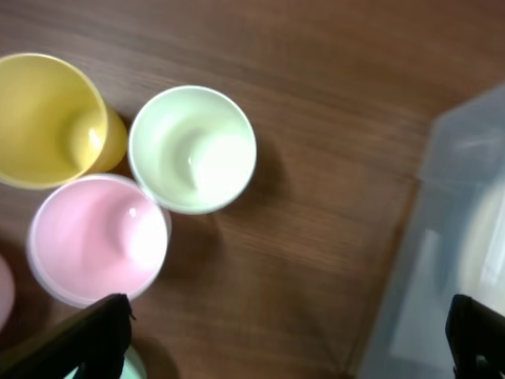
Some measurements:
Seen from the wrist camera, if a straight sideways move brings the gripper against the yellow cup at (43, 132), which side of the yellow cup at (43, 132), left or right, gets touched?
right

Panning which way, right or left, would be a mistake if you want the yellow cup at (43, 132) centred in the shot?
right

